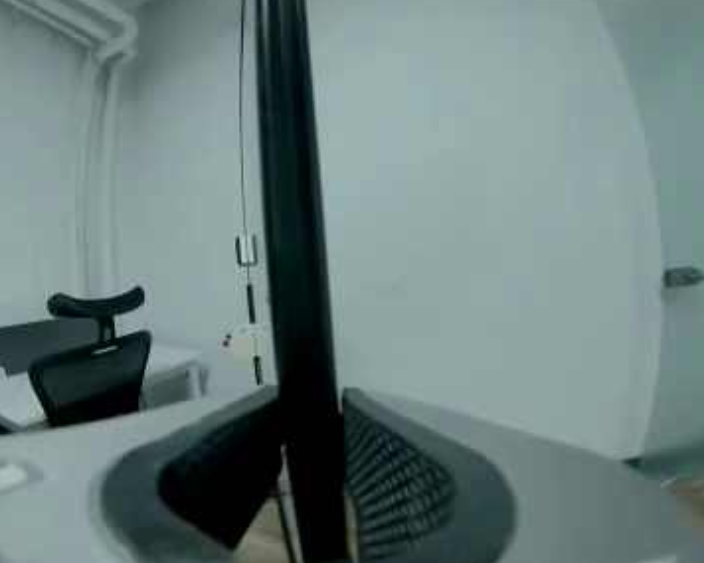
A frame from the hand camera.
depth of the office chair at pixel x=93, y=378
0.86 m
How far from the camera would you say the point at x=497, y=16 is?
1.09 m
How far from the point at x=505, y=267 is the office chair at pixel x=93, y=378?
1.71 m
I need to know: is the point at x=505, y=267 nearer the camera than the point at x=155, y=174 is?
Yes
